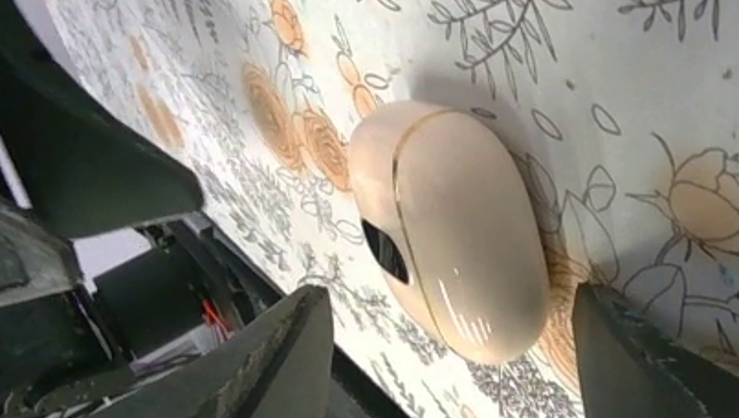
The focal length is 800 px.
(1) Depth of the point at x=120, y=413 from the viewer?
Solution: I'd say 8.4 centimetres.
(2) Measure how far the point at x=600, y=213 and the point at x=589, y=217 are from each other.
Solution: Roughly 0.4 centimetres.
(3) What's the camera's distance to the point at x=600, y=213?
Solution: Approximately 13.3 centimetres.
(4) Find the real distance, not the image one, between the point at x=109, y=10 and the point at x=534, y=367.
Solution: About 33.6 centimetres apart.
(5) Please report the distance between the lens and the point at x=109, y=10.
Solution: Somewhere near 43.3 centimetres.
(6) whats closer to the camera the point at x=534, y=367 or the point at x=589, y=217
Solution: The point at x=589, y=217 is nearer.
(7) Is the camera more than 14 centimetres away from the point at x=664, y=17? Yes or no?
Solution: no
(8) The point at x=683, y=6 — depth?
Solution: The depth is 9.6 centimetres.
